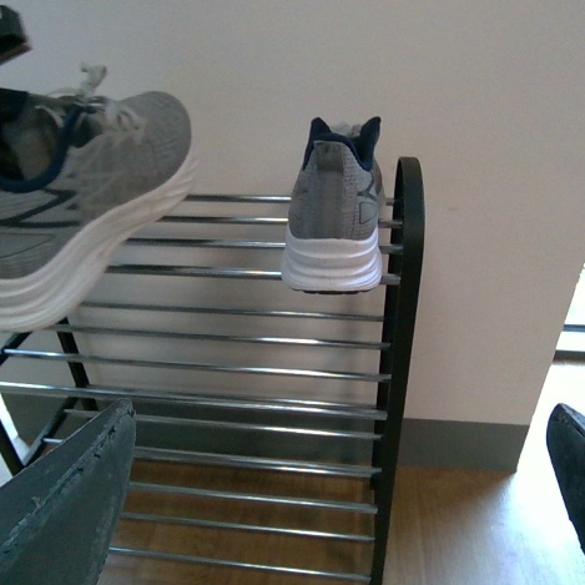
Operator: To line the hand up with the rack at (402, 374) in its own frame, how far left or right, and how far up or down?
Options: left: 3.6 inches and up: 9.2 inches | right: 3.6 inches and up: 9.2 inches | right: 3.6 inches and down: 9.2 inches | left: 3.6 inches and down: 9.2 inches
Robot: right: 3.6 inches and down: 9.2 inches
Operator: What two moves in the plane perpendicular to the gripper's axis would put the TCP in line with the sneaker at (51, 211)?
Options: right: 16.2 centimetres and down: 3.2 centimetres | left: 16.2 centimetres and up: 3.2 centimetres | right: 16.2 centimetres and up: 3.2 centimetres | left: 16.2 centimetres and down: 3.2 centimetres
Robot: left: 16.2 centimetres and down: 3.2 centimetres
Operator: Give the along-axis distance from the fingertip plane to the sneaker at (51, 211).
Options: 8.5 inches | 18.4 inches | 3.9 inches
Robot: 8.5 inches
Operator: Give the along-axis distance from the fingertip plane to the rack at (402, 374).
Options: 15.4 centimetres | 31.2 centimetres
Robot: 31.2 centimetres
